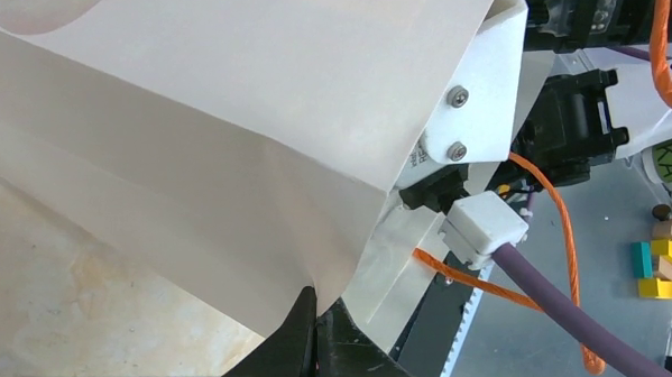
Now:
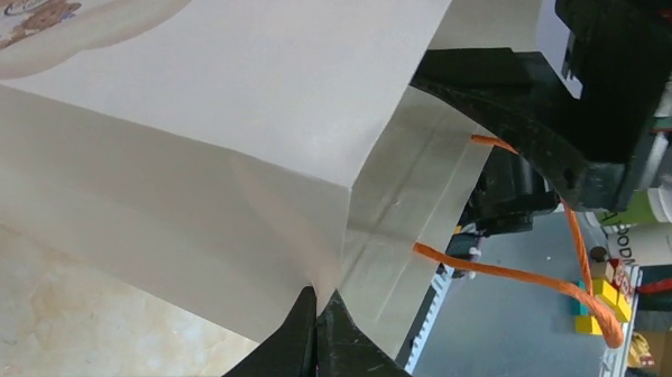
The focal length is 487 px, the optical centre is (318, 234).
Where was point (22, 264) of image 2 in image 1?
[61, 233]
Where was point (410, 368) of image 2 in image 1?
[461, 336]
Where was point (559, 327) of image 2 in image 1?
[621, 291]
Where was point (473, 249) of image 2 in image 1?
[524, 210]
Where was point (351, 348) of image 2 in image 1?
on the gripper
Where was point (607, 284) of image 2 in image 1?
out of view
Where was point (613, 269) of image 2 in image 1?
out of view
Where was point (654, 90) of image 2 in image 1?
moved
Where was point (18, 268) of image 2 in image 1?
[57, 238]
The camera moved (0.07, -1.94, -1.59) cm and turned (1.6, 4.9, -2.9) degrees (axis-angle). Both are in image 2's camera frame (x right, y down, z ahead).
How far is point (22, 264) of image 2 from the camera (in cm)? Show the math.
In image 1: (61, 233)
Lens distortion: small
With the camera's turn undone = (61, 233) rotated by (-1.6, -4.9, 2.9) degrees = (5, 232)
Disparity in y = 232 - 264 = -32 px
Pixels from centre = 232 - 234 = -2 px
Depth = (focal length * move down - pixels from centre * move ahead) / disparity = (487 * (-1.94) - (-2) * (-1.59)) / (-32) = (-944.78 - 3.18) / (-32) = -947.96 / (-32) = 29.6 cm
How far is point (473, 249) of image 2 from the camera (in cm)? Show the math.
In image 1: (524, 210)
Lens distortion: small
With the camera's turn undone = (524, 210) rotated by (-1.6, -4.9, 2.9) degrees = (477, 233)
Disparity in y = 233 - 249 = -16 px
Pixels from centre = 233 - 234 = -1 px
Depth = (focal length * move down - pixels from centre * move ahead) / disparity = (487 * (-1.94) - (-1) * (-1.59)) / (-16) = (-944.78 - 1.59) / (-16) = -946.37 / (-16) = 59.1 cm
